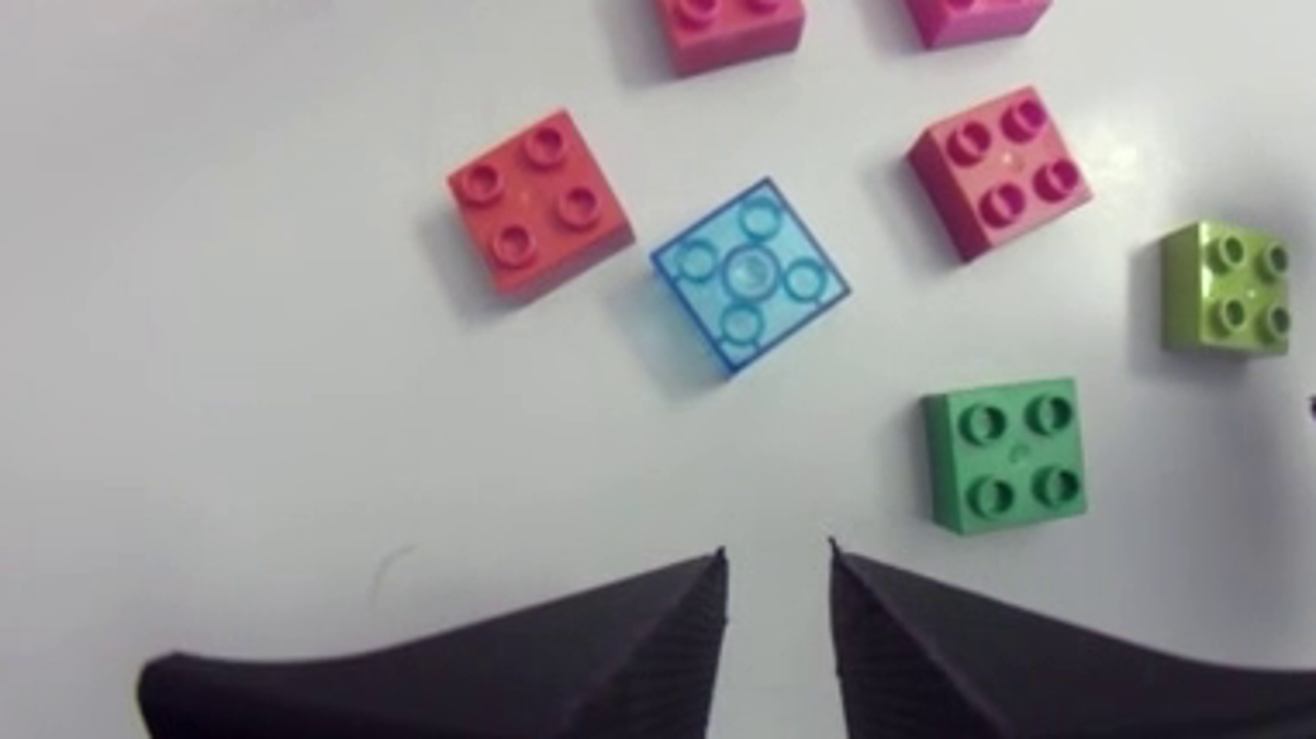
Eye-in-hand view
With fingers that open to 0.02 meters, is the translucent blue brick at pixel (751,271) narrow enough for the gripper to close around it? Return JSON.
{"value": false}
From the camera's view, compared with the translucent blue brick at pixel (751,271), is the green brick at pixel (1003,433) right or left? Return JSON.
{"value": "right"}
If the robot picked up the translucent blue brick at pixel (751,271) and carried it over to the green brick at pixel (1003,433), would it move up or down in the image? Return JSON.
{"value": "down"}
